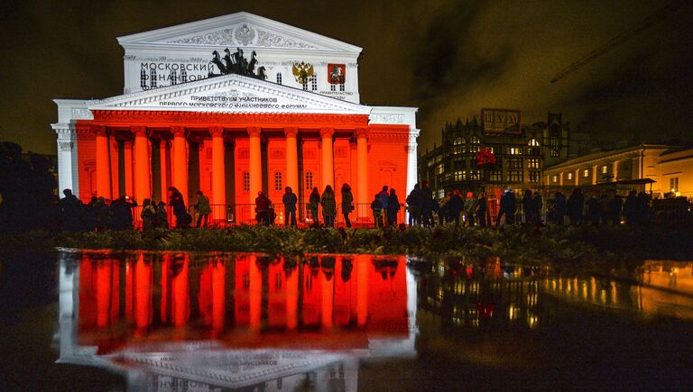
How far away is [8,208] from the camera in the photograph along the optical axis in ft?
44.3

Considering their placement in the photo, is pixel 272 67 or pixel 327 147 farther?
pixel 272 67

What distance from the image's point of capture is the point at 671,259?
8.02 meters

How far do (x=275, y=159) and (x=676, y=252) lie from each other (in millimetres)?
28472

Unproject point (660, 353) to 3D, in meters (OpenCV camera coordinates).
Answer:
(2.51, 1.26, 2.72)

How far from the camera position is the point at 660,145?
51.1m

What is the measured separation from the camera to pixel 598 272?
6.11 meters

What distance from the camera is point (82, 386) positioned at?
228 centimetres

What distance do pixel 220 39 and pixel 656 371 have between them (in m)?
38.1

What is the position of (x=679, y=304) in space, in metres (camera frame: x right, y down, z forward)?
(4.09, 1.33, 4.18)

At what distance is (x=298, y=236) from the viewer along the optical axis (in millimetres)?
9867

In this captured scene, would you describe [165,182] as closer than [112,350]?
No

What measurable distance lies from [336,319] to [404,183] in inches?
1208

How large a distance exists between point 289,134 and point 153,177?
1384cm

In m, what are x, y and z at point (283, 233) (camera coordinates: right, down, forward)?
(-2.03, 1.23, 11.02)

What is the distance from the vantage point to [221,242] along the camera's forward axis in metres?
9.97

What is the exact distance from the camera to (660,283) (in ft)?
17.5

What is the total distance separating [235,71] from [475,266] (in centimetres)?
2694

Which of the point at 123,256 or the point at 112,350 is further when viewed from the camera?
the point at 123,256

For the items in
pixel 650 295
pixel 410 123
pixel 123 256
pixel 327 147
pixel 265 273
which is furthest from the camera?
pixel 410 123

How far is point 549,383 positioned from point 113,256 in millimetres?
9851

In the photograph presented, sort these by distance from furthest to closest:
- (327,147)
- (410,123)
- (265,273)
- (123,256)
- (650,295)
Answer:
(410,123)
(327,147)
(123,256)
(265,273)
(650,295)

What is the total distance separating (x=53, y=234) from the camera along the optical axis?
40.5ft
